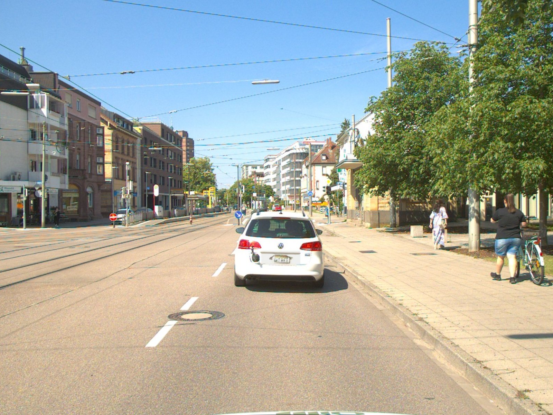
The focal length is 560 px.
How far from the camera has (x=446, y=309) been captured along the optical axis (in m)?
7.72

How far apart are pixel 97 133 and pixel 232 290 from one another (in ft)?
219

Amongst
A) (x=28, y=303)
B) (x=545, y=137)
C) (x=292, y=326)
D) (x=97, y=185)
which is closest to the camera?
(x=292, y=326)

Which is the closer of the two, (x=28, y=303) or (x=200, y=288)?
(x=28, y=303)

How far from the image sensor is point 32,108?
174 ft

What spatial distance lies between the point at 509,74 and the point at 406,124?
36.3 ft

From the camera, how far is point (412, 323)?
7410 millimetres

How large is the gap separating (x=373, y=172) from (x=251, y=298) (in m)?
20.2

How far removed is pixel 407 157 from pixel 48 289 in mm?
19056

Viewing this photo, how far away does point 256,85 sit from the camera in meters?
34.9

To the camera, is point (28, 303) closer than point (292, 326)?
No

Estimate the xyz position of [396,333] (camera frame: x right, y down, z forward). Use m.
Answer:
(1.49, 1.49, 6.89)

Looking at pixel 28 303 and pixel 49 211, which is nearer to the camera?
pixel 28 303

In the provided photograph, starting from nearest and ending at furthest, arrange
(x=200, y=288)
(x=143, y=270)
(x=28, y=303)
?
(x=28, y=303) < (x=200, y=288) < (x=143, y=270)

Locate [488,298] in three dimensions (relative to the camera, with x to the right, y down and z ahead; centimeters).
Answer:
(325, 133, 848)

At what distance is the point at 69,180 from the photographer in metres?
57.7

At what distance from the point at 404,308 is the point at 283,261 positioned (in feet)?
8.64

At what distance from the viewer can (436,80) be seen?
29772 millimetres

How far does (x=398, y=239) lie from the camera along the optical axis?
24.0 metres

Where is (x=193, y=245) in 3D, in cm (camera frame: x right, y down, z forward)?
(-348, 150, 2349)

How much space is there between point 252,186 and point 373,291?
151 ft

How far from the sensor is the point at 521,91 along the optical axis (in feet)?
56.0

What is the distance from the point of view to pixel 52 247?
2354 cm
